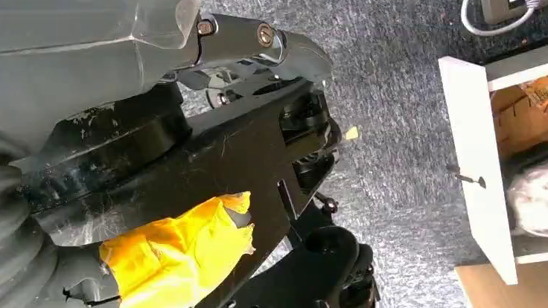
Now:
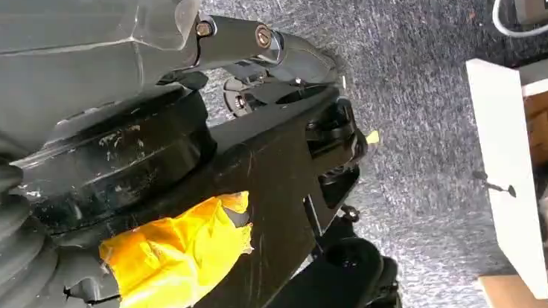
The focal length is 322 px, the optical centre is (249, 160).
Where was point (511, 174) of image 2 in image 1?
[482, 166]
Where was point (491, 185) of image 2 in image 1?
[463, 177]
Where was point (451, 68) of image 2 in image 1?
[425, 66]
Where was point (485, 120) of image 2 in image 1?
[457, 115]
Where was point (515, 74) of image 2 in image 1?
[482, 70]
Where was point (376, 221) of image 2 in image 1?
[357, 215]
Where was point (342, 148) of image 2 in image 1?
[315, 135]
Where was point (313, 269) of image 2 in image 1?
[293, 257]
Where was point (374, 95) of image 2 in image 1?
[353, 92]
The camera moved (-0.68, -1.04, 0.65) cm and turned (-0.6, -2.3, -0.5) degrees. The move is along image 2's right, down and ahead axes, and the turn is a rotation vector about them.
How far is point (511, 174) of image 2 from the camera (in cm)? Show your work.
Match in image 1: (482, 166)
Lens distortion: small
Without the rotation = (482, 166) rotated by (0.6, 2.3, 0.5) degrees = (502, 165)
Disparity in x = 502 - 511 = -9 px, too small to triangulate
Depth by eye ~ 36.2 cm
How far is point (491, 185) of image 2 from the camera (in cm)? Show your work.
Match in image 1: (463, 177)
Lens distortion: small
Without the rotation = (463, 177) rotated by (0.6, 2.3, 0.5) degrees = (482, 176)
Disparity in x = 482 - 491 = -9 px, too small to triangulate
Depth by eye ~ 39.6 cm
